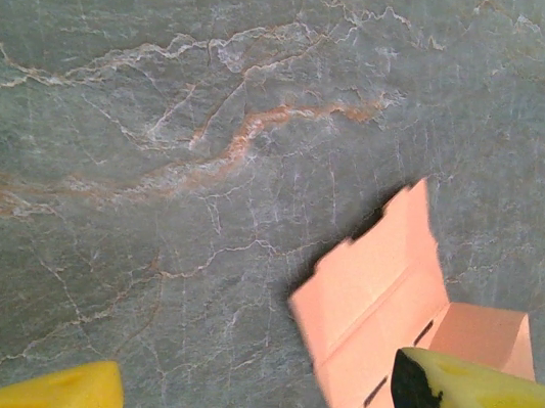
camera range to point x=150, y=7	4.5 in.
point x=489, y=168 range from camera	9.9 in.
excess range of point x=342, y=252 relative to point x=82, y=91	2.7 in.
